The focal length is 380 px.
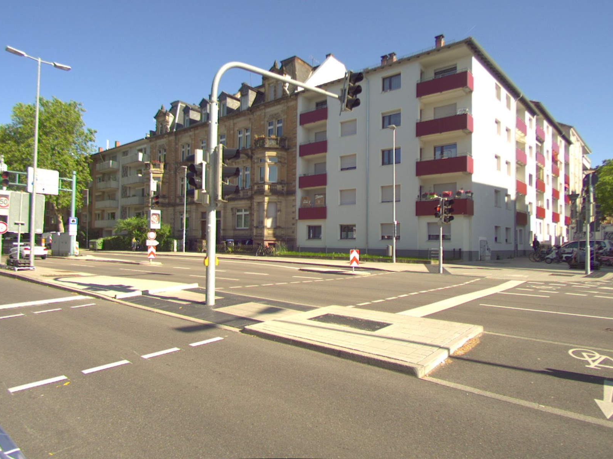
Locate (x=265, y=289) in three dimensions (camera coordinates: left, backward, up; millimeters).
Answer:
(1179, -10930, -1679)

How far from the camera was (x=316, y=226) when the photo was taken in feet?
109

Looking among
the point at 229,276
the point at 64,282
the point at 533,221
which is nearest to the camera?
the point at 64,282

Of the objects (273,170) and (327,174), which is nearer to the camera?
(327,174)

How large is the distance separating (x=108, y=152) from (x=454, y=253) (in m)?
49.7

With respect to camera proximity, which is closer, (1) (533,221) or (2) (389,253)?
(2) (389,253)

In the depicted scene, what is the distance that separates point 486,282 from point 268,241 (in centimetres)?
2171

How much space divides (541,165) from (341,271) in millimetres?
34715

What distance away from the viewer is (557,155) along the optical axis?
4970 centimetres

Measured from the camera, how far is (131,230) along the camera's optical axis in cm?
4480

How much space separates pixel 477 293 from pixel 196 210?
36.1 metres

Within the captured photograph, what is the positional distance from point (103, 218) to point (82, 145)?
35.3 feet

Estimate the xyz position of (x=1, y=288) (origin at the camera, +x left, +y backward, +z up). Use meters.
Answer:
(8.77, -10.48, -1.65)

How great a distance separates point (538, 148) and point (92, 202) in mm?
61600

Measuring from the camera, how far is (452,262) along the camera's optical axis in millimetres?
24181

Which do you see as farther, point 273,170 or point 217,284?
point 273,170

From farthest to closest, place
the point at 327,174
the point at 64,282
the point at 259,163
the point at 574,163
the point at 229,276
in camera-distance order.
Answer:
the point at 574,163 > the point at 259,163 > the point at 327,174 > the point at 229,276 > the point at 64,282

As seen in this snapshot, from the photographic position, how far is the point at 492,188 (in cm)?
2986

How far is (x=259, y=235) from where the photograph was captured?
112 ft

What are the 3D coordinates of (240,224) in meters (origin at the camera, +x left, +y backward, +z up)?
(6.86, -39.24, 0.47)

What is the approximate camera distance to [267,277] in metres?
16.1

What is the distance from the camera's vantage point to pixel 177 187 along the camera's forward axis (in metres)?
45.2

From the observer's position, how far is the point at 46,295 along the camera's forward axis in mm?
9438
